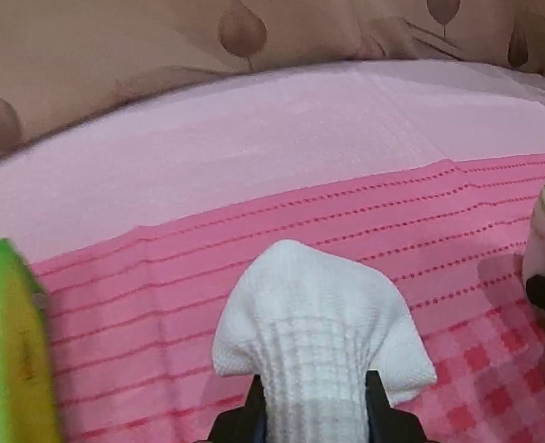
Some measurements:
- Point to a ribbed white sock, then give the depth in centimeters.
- (319,341), 10.1 cm
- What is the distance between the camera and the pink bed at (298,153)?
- The pink bed at (298,153) sits about 29.8 cm away.
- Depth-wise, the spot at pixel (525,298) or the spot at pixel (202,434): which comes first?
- The spot at pixel (202,434) is nearer.
